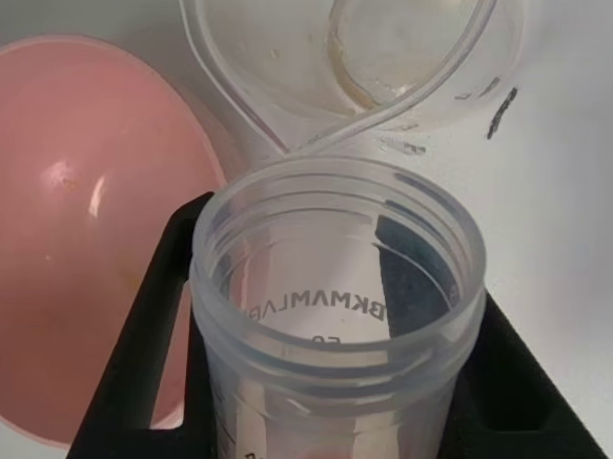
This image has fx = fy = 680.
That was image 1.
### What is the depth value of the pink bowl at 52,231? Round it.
~30 centimetres

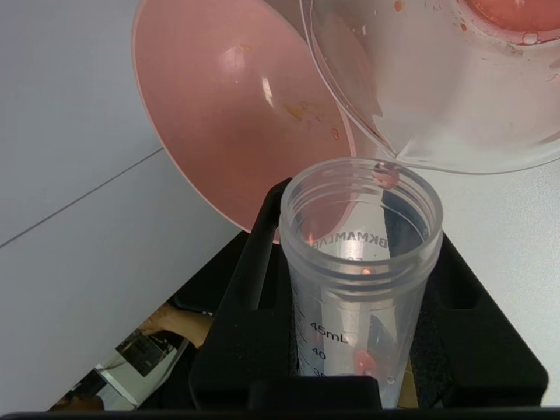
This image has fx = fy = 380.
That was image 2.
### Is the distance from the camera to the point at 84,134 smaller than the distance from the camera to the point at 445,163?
no

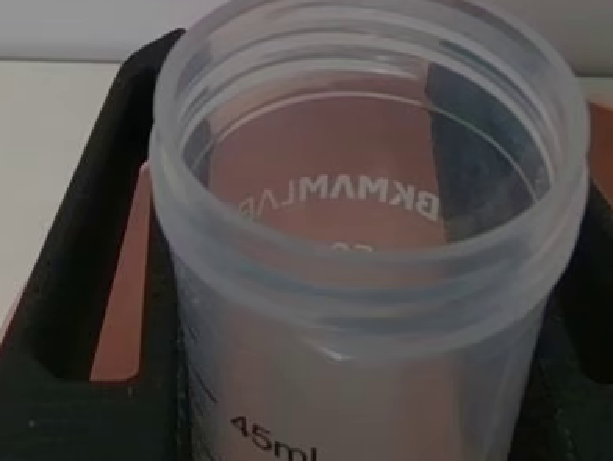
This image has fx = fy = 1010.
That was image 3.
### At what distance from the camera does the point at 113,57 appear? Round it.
~27 centimetres

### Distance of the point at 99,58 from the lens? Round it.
~27 centimetres

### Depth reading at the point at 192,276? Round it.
~8 centimetres

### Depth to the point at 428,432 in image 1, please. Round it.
~8 centimetres

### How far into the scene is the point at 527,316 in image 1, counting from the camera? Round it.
~26 centimetres

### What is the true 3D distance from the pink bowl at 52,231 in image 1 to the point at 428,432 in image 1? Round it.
~25 centimetres

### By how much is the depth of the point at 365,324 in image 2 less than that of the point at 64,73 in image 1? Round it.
17 centimetres

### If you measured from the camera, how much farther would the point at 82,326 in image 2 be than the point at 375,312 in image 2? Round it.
~43 centimetres

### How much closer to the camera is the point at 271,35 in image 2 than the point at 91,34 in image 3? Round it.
4 centimetres

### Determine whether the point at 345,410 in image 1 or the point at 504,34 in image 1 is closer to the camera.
the point at 345,410 in image 1

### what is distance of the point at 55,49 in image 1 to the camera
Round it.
~23 centimetres

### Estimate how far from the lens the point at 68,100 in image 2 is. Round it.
~28 centimetres

